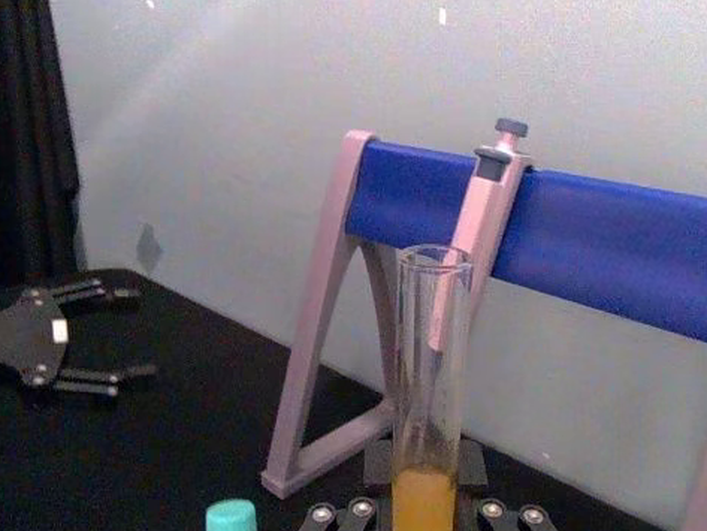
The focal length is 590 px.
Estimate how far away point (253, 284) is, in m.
0.73
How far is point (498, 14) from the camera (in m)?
0.45
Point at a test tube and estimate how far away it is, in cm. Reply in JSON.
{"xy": [434, 271], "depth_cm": 12.0}
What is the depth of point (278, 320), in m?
0.71
